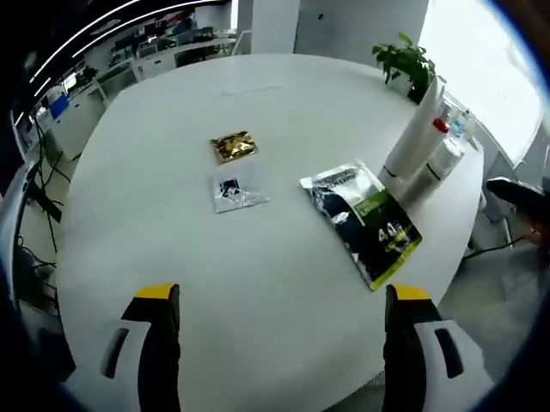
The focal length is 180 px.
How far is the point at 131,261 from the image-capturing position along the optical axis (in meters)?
0.153

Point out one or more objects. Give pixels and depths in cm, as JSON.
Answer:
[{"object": "dark-green packet", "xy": [364, 221], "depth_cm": 20.3}, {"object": "white tube", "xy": [413, 138], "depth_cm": 16.1}, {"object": "round white tabletop", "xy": [258, 283], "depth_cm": 16.1}]

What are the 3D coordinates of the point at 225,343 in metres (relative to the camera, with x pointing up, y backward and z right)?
(-0.126, -0.126, -0.049)

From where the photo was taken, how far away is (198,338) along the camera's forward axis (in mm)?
124

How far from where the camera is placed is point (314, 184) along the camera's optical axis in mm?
229

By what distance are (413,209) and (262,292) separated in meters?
0.243

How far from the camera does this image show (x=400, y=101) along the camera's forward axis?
554 millimetres

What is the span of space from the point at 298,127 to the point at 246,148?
0.360ft

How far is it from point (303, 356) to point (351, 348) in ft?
0.158

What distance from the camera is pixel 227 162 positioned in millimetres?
242

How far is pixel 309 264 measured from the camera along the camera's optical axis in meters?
0.175

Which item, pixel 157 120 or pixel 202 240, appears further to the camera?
pixel 157 120

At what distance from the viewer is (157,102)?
0.364 metres

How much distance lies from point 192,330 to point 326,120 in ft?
1.302

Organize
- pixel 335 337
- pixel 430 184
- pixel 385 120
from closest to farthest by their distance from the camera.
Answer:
pixel 335 337 < pixel 430 184 < pixel 385 120

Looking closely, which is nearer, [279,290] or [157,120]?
[279,290]

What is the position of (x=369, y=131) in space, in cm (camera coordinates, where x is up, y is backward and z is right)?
(15.9, -33.2, 19.1)

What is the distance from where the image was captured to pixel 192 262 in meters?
0.165
